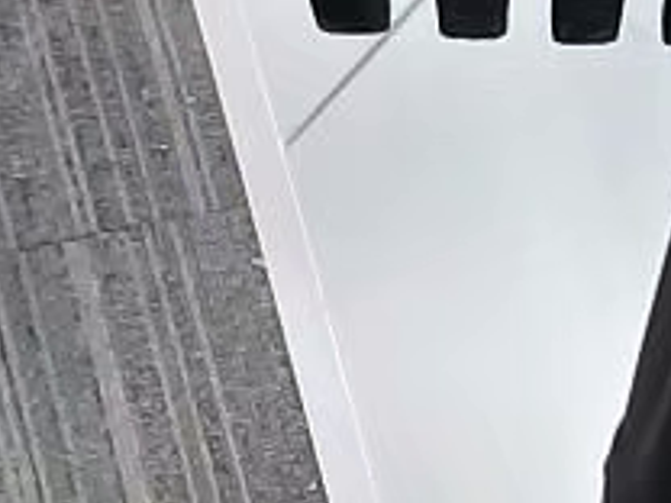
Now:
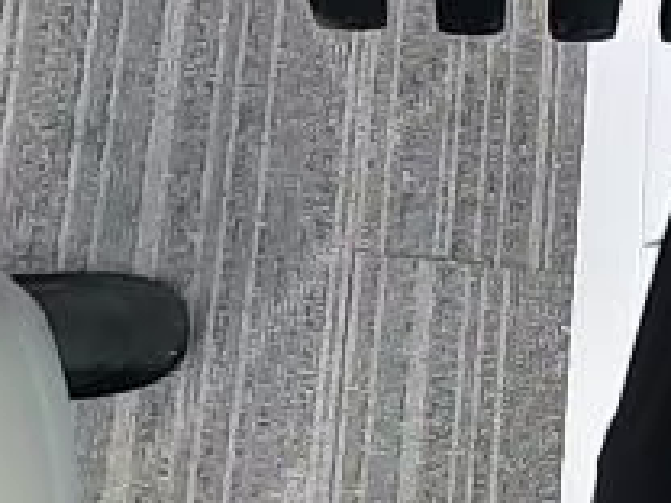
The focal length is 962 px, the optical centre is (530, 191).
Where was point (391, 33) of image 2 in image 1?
out of view
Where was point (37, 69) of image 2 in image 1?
out of view
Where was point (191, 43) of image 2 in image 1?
out of view
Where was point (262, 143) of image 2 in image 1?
out of view
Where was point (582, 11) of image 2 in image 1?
on the gripper
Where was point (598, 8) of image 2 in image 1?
on the gripper
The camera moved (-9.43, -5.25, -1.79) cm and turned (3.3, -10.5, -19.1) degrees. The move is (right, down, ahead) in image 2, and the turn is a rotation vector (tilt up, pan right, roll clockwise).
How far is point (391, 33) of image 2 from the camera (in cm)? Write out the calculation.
Same point in image 1: out of view, so can't triangulate
Estimated depth ≈ 62.0 cm
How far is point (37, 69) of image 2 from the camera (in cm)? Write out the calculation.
Same point in image 1: out of view, so can't triangulate
Estimated depth ≈ 54.4 cm
